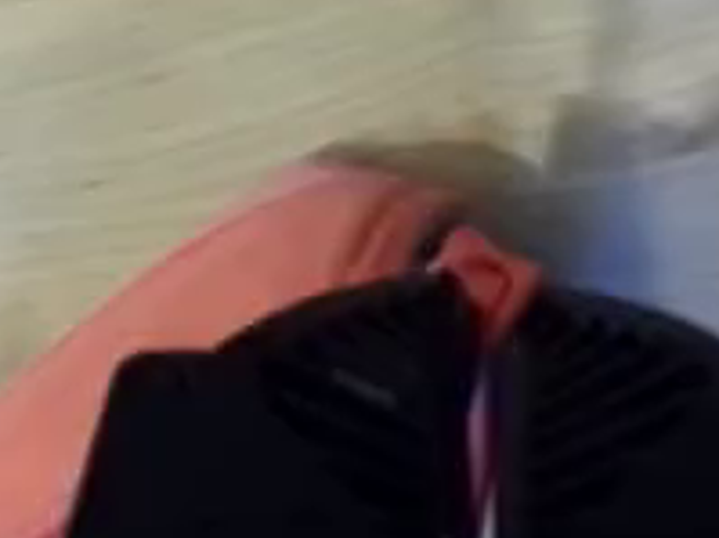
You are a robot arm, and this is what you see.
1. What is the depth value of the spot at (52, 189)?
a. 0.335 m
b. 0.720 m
a
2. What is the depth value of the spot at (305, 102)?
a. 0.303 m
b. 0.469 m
a
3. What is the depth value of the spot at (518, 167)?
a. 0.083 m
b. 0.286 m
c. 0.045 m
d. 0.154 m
b
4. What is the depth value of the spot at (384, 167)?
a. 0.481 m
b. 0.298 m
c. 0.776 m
b
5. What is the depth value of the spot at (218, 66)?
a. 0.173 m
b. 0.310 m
b
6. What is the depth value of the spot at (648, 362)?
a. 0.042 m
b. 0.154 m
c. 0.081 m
b
